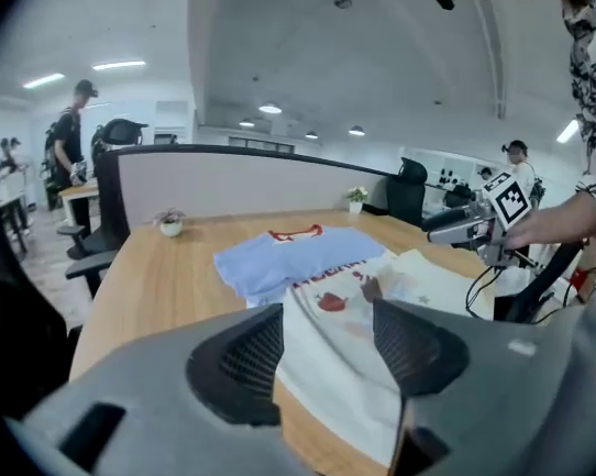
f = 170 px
### closest to cam between the point at 427,228 and the shirt at 329,274?
a. the point at 427,228
b. the shirt at 329,274
a.

### How far from the camera would you say the point at 371,98 is?
a. 3.46 m
b. 8.68 m
c. 13.76 m
d. 5.48 m
a.

### What is the distance between the camera and the point at 423,126?
a. 3.36 m
b. 2.07 m
a.

### how about the point at 363,82, is it farther than 2 m from the camera
a. Yes
b. No
a.

### i need the depth for the point at 363,96
a. 0.95 m
b. 2.25 m
c. 1.46 m
d. 3.44 m
d.

### Which of the two, the point at 266,295 or the point at 209,229, is further from the camera?
a. the point at 209,229
b. the point at 266,295
a.

